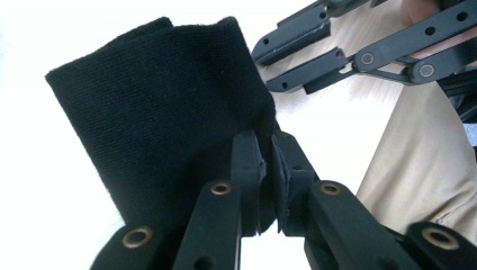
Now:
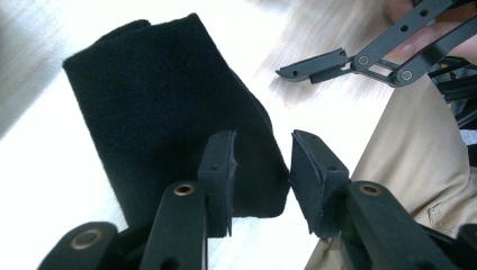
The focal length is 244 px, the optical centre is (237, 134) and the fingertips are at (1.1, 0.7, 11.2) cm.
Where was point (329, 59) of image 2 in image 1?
[323, 62]
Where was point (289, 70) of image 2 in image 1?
[277, 82]
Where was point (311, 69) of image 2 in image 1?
[303, 77]
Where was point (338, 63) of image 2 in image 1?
[335, 66]
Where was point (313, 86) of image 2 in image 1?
[309, 96]
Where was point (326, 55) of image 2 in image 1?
[319, 58]
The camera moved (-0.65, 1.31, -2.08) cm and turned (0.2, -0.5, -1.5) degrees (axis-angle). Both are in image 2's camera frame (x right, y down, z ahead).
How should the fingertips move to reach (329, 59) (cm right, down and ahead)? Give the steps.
In image 1: (323, 62)
Lens distortion: small
Without the rotation = (323, 62) rotated by (-0.2, 0.5, 1.5) degrees = (327, 65)
Parallax in y = 65 − 59 = 6 px, too small to triangulate
Depth ≈ 13.7 cm
Right of the camera = (x − centre x) × depth / focal length = (329 − 237) × 13.7 / 244 = 5.2 cm
Down from the camera = (y − centre y) × depth / focal length = (59 − 134) × 13.7 / 244 = -4.2 cm
From the fingertips = (right, down, depth) − fingertips = (5.2, -4.2, 13.7) − (1.1, 0.7, 11.2) = (4.1, -4.9, 2.5) cm
Between the fingers? no
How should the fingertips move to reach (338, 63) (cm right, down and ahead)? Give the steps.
In image 1: (335, 66)
Lens distortion: small
Without the rotation = (335, 66) rotated by (-0.2, 0.5, 1.5) degrees = (339, 69)
Parallax in y = 69 − 63 = 6 px, too small to triangulate
Depth ≈ 13.8 cm
Right of the camera = (x − centre x) × depth / focal length = (338 − 237) × 13.8 / 244 = 5.7 cm
Down from the camera = (y − centre y) × depth / focal length = (63 − 134) × 13.8 / 244 = -4.0 cm
From the fingertips = (right, down, depth) − fingertips = (5.7, -4.0, 13.8) − (1.1, 0.7, 11.2) = (4.6, -4.7, 2.6) cm
Between the fingers? no
